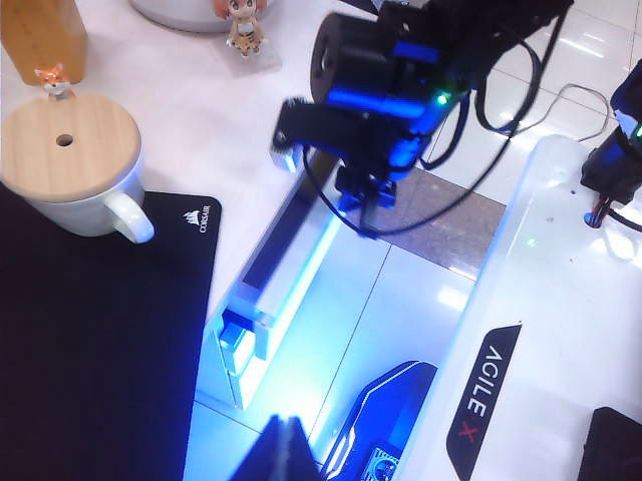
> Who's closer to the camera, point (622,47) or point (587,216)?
Point (587,216)
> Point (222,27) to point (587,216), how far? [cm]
46.5 cm
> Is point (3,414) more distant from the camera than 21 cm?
Yes
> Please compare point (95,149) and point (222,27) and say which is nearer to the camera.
Point (95,149)
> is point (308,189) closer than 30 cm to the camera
No
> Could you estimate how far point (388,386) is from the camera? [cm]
100.3 cm
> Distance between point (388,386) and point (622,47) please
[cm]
174.6 cm
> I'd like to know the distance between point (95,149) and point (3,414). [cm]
20.5 cm
